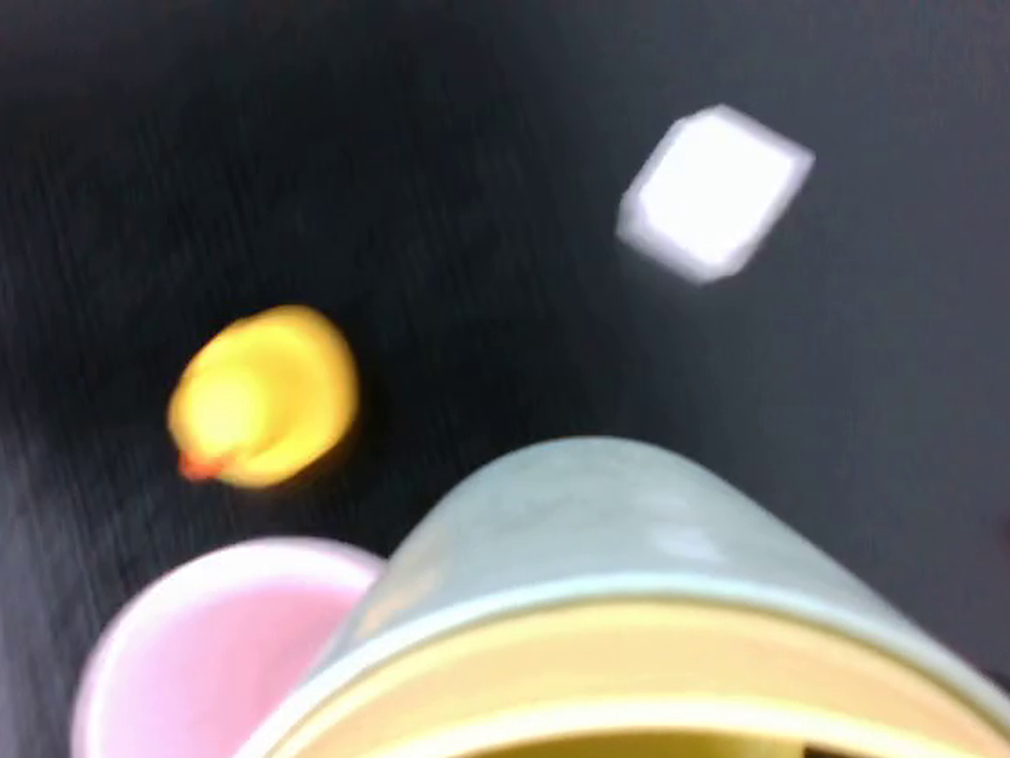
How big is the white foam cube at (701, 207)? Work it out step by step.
Actual size: about 6.1 cm
Endpoints: (664, 263), (756, 124)
Size in the image = sqrt((756 - 664)^2 + (263 - 124)^2) = 167 px
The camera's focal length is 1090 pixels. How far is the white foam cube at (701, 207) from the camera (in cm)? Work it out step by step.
Distance = focal length * actual size / size in the image = 1090 * 6.1 / 167 = 39.8 cm
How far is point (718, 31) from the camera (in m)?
0.40
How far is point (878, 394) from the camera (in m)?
0.37
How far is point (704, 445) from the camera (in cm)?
36.4
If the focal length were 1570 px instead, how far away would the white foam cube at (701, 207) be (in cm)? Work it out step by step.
Distance = focal length * actual size / size in the image = 1570 * 6.1 / 167 = 57.3 cm
